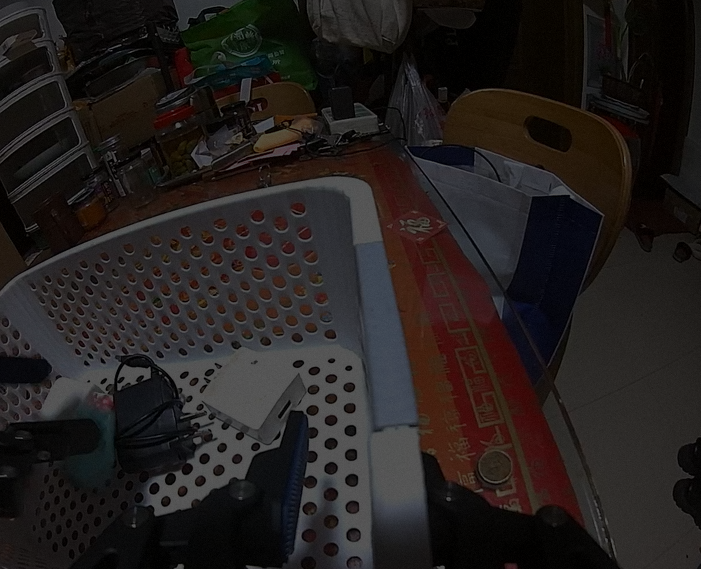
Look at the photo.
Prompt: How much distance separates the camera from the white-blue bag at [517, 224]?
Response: Maybe 44.4 centimetres.

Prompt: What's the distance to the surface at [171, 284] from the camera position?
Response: 21.0 centimetres from the camera.

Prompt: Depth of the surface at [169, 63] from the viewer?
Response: 96.4 centimetres.

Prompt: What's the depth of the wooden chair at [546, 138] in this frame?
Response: Approximately 51.2 centimetres.

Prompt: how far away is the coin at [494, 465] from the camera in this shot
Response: 17.1 centimetres, roughly.

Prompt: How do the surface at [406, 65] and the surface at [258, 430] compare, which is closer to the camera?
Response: The nearer one is the surface at [258, 430].

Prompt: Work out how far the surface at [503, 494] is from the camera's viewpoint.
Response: Estimated at 15.9 centimetres.

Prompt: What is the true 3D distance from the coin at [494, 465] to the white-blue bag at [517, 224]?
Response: I get 36.1 centimetres.

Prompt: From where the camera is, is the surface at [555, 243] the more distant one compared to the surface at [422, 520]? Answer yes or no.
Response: yes

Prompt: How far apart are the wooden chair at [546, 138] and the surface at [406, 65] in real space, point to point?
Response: Approximately 40.9 centimetres.

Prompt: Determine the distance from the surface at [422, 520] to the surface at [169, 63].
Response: My estimate is 140.6 centimetres.

